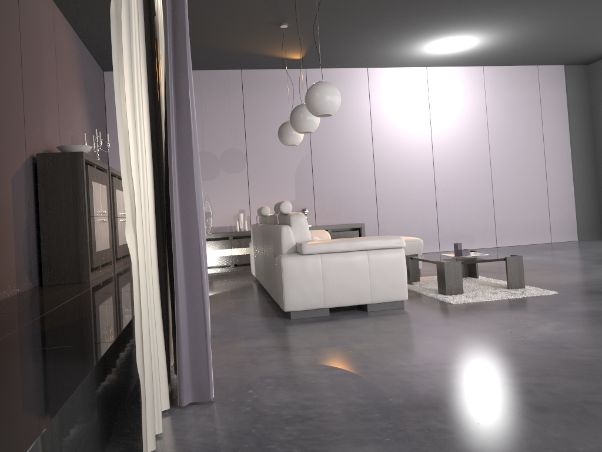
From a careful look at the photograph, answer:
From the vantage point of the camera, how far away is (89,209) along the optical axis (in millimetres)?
4388

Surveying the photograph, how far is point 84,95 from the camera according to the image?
20.6 ft

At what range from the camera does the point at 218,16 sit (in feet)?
19.1

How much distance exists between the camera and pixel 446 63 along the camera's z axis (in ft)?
27.2

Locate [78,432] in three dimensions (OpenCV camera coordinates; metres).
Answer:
(-0.60, 0.63, 1.41)

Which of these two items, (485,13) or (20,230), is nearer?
(20,230)

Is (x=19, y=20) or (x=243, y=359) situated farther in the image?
(x=19, y=20)

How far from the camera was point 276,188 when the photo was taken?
795 centimetres

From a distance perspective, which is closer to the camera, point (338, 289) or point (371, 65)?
point (338, 289)

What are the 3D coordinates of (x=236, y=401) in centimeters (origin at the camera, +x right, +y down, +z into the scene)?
(-26, 81, 210)

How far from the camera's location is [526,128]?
343 inches

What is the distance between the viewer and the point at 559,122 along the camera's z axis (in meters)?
8.83

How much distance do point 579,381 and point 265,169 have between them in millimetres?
6192

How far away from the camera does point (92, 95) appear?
22.1 ft

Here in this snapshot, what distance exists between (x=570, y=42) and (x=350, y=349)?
682 centimetres

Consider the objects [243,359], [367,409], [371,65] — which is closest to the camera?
[367,409]

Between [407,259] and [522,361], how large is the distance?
258 centimetres

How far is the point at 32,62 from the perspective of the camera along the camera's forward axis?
4.40 meters

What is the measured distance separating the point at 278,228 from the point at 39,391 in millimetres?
2559

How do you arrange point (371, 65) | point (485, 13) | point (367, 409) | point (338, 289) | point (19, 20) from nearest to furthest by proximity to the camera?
point (367, 409) < point (338, 289) < point (19, 20) < point (485, 13) < point (371, 65)

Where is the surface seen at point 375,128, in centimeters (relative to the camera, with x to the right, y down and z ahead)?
(118, -114, 826)

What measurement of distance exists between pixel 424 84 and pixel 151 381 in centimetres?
759

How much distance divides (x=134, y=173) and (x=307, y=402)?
3.61 ft
